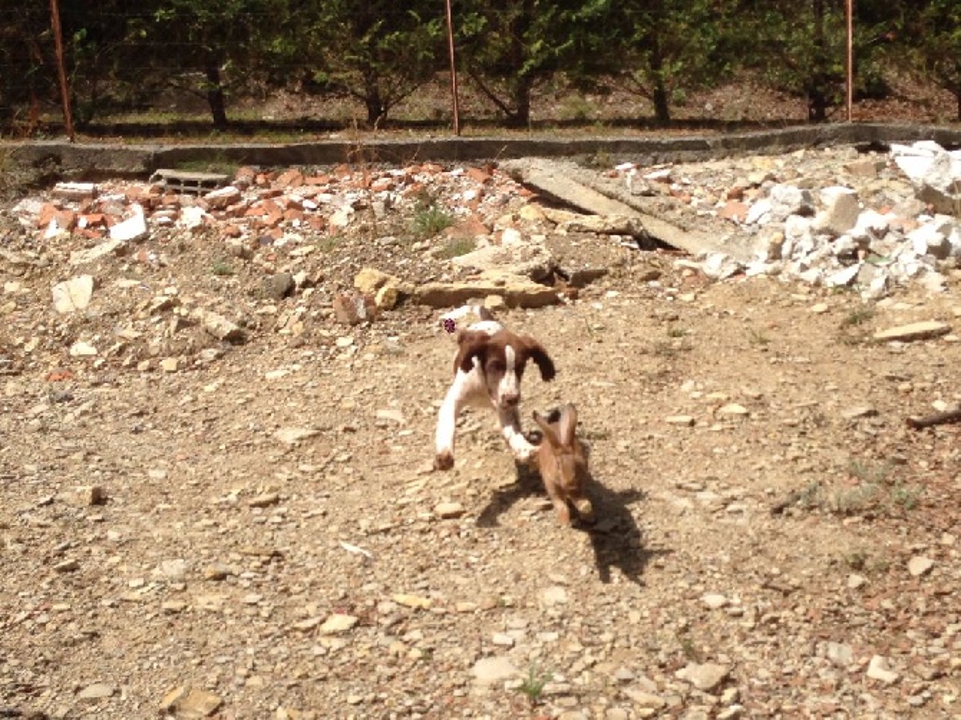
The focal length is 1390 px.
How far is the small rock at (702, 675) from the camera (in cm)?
467.2
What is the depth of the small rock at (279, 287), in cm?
838.3
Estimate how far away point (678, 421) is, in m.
6.340
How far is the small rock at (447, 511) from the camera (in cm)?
566.0
